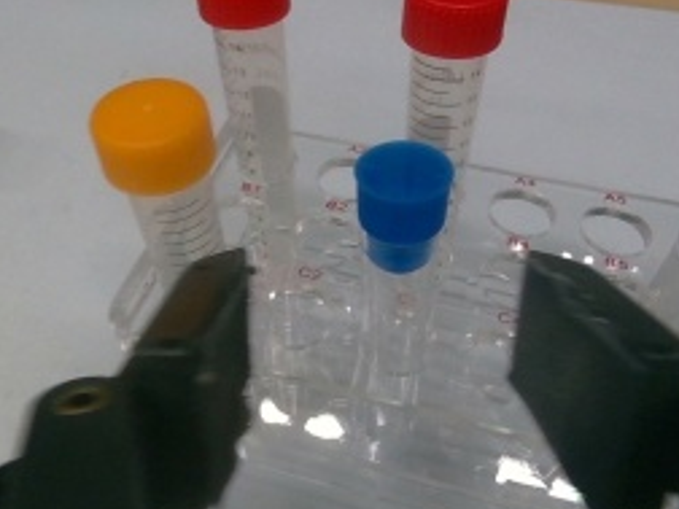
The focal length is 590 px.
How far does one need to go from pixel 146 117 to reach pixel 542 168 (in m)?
0.215

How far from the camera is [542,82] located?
0.316 meters

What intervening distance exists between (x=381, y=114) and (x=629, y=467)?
0.247 m

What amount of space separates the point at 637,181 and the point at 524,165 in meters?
0.050

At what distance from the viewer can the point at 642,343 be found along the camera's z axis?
0.231 ft

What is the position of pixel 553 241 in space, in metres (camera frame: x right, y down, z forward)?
(0.055, -0.003, 0.152)

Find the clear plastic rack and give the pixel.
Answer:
(470, 456)

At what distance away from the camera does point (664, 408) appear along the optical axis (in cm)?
6.8

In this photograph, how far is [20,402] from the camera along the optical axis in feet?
0.637

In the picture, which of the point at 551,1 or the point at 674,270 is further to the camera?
the point at 551,1

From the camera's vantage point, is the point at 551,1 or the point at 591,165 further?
the point at 551,1

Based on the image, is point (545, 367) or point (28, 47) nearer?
point (545, 367)

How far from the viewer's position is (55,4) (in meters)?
0.365

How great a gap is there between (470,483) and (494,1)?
0.132m

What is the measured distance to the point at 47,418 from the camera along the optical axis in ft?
0.201

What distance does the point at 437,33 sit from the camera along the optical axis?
11.7 centimetres

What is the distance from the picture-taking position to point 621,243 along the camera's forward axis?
0.153 m

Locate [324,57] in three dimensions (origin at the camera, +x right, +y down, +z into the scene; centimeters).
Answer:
(-0.8, -11.0, 33.0)
